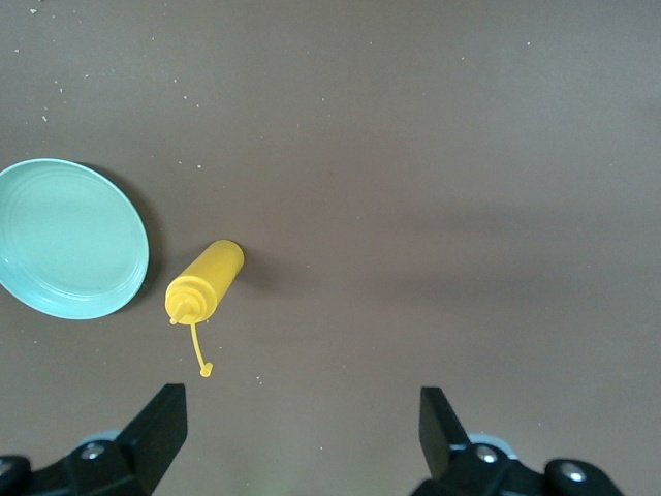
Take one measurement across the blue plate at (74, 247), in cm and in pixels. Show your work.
True size: about 19.5 cm
Opposite edges: (74, 163), (74, 318)
Size in the image = 318 - 163 = 155 px
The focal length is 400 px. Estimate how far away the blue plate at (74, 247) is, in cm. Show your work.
Distance from the camera = focal length * true size / size in the image = 400 * 19.5 / 155 = 50.3 cm
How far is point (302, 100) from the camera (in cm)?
44.9
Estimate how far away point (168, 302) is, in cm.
36.3
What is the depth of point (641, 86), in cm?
44.9
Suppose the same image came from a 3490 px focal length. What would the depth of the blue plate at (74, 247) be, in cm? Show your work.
Distance from the camera = focal length * true size / size in the image = 3490 * 19.5 / 155 = 439.1 cm
